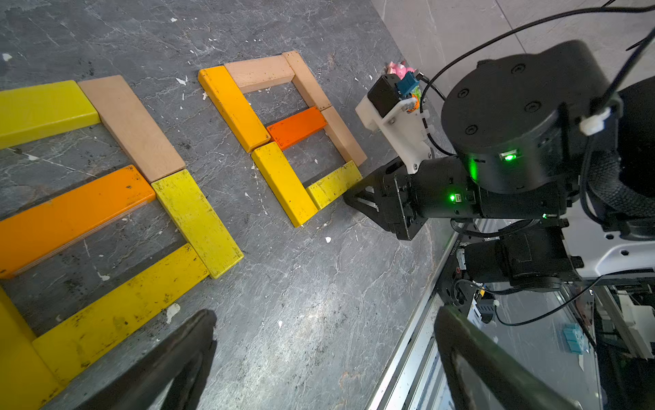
Question: Tell me the end-effector-frame translation to the yellow bar located at (180,197). Use mm. Leave out the unit. Positive means right and down and forward.
Answer: (-121, -1, 108)

Question: Relative to where the hand is now, is the orange bar located at (303,124) left or right?
Answer: left

Question: Teleop check: in the wrist view, should I jog up or down to line up with the orange bar located at (303,124), and how far? Use mm. Leave out the unit. Use signs: + is down.
Answer: -32

Question: How far ahead along the tool axis is the orange bar located at (303,124) from the TCP? Use mm. Leave out the unit.
Answer: 238

